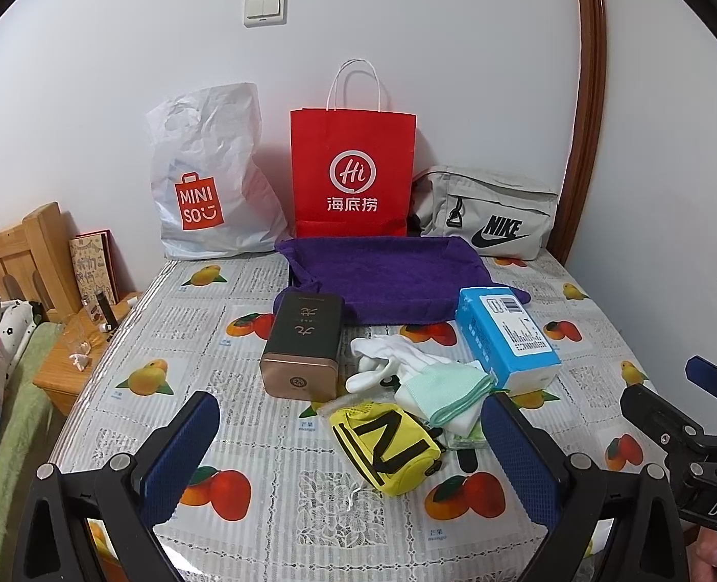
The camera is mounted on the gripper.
Work out which of point 469,527 and point 128,282 is closer to the camera.
Looks like point 469,527.
Check whether point 266,85 lies at a greater depth than point 507,453.
yep
Using depth, how far is point 109,283 from point 266,85? No need to be exact.
They're about 0.67 metres apart.
Estimate the true distance between point 568,383 and point 469,527. No need to be exact.
approx 0.26 metres
Find the distance between point 568,383 and the camera. No need to be exact.
Maybe 0.36 metres.
Can you see whether point 212,160 or point 109,283 is farther from the camera?
Point 109,283 is farther.
Q: distance between point 507,453 and point 128,282? No need to be exact.
Around 1.00 metres.
